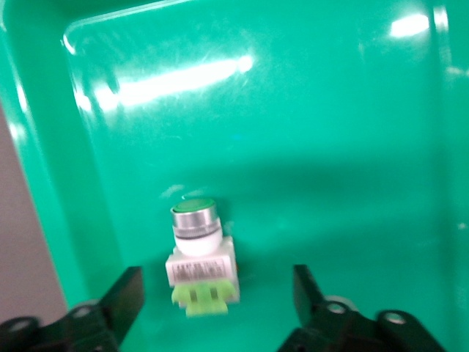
sideways and up-down TCP shift to the white-bodied green-capped button at (198, 253): left 11 millimeters / up 20 millimeters
